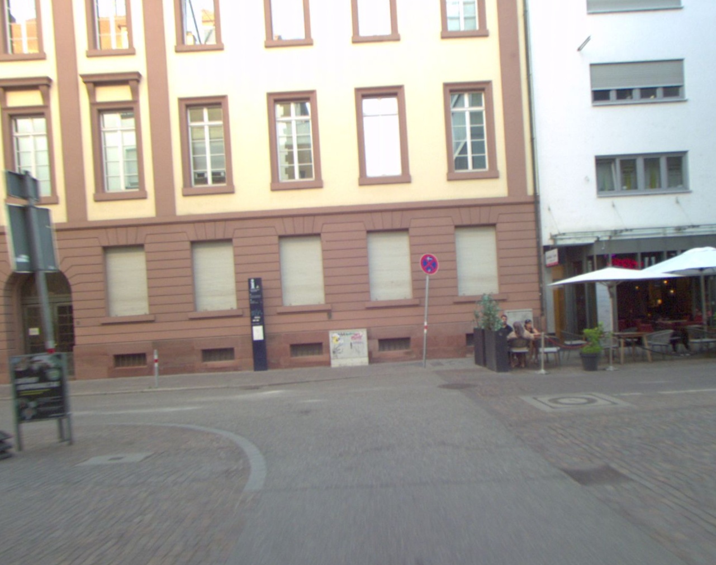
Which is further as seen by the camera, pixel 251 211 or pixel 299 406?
pixel 251 211

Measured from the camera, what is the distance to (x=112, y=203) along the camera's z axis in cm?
1586

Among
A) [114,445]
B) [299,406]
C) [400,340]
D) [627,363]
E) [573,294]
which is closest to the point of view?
[114,445]

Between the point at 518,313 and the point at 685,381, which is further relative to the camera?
the point at 518,313

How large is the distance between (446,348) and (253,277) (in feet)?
20.7

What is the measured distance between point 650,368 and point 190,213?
44.0 ft

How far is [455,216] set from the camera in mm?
15751

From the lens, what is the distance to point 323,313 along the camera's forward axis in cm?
1558

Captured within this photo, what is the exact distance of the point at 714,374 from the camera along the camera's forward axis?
10.8m

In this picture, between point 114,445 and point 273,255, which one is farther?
point 273,255

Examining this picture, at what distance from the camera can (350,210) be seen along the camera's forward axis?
15694mm

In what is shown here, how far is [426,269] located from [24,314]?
1278 cm

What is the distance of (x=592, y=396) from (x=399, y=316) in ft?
24.1

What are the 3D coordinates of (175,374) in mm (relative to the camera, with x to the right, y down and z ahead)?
(-5605, 2851, 15462)

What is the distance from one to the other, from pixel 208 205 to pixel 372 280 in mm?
5519

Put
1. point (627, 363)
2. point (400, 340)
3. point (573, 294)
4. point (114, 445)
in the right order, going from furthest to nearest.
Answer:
point (573, 294) → point (400, 340) → point (627, 363) → point (114, 445)

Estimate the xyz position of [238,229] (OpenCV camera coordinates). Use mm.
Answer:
(-3661, -1554, 15738)

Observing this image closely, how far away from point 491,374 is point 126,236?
37.5ft

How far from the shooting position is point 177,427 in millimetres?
8218

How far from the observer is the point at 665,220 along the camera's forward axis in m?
15.8

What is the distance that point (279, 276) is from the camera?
15.7 metres

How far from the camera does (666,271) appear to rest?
1322 cm

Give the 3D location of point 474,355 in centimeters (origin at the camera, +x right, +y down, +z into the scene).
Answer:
(354, 230, 1547)
